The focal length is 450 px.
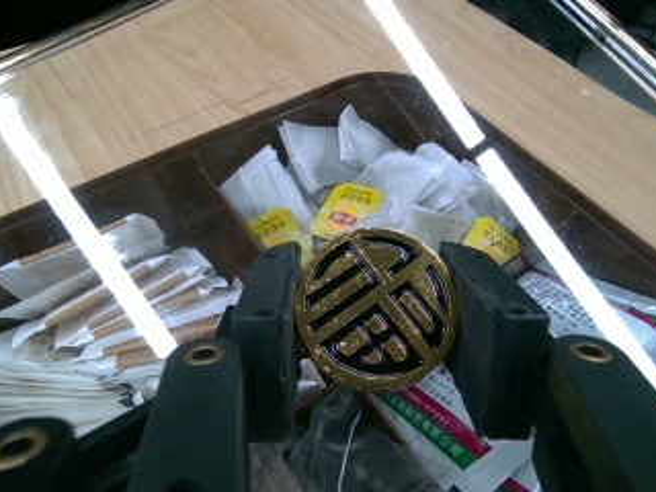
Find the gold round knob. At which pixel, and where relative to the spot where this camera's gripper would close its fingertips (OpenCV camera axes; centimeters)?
[374, 308], offset (0.0, 0.6, -2.3)

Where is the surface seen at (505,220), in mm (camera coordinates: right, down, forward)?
(87, -13, 217)

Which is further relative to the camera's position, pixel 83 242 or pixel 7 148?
pixel 7 148

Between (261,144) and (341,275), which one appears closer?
(341,275)

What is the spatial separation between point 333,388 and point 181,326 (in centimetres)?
6.5

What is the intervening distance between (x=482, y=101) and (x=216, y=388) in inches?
12.75

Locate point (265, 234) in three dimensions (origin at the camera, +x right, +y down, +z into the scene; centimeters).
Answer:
(-2.9, -0.5, 21.1)

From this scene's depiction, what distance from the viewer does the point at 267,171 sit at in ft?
0.708

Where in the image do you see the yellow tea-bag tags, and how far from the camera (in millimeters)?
(345, 216), 205 millimeters

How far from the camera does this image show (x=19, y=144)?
292mm

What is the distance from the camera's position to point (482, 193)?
0.215 meters

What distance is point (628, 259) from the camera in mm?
184

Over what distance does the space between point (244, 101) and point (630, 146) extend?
0.893ft

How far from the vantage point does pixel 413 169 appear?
0.211 meters

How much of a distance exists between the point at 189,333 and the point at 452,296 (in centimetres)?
11.6

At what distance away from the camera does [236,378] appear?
0.062 m

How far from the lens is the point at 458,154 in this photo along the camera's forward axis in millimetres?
235

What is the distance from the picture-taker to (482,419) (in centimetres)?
7.6

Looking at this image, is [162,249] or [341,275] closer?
[341,275]
